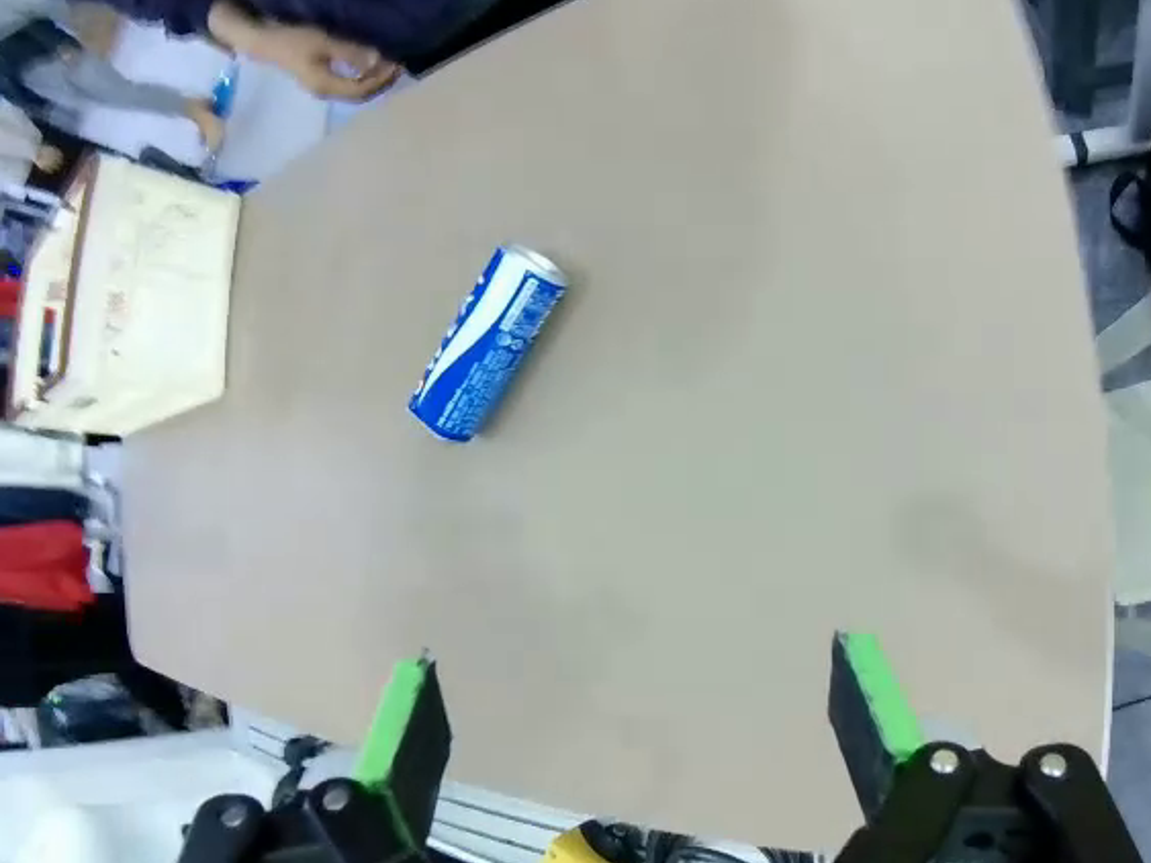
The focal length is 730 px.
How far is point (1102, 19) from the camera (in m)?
0.95
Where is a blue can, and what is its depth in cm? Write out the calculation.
Position in the image: (487, 340)
Edges: (453, 323), (519, 363)
Span in pixels = √((519 − 453)² + (363 − 323)²) = 77 px
Physical span ≈ 5.1 cm
Depth = focal length × physical span / span in pixels = 730 × 5.1 / 77 = 48.4 cm
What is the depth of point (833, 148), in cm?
39.3
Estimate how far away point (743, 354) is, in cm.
41.3
